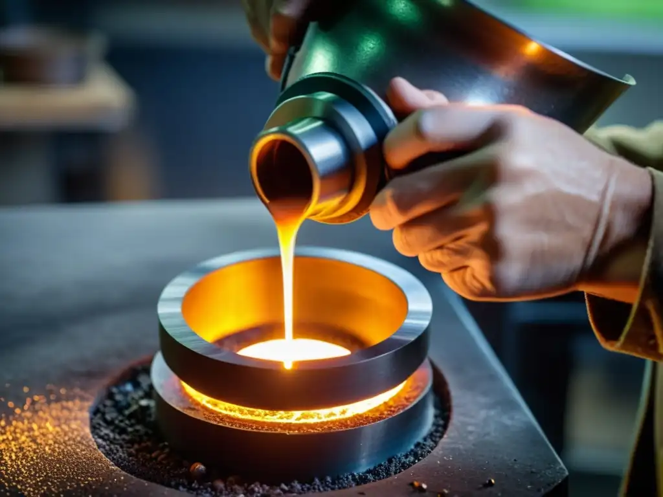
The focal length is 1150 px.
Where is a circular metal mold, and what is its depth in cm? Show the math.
Location: (292, 439)
Edge pixels: (160, 431), (425, 435)
Span in pixels = √((425 − 160)² + (435 − 431)²) = 265 px
True span ≈ 12.8 cm
Distance from the camera = focal length × true span ÷ span in pixels = 1150 × 12.8 ÷ 265 = 55.5 cm
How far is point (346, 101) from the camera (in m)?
0.506
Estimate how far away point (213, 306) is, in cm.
64.8
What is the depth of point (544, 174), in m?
0.515
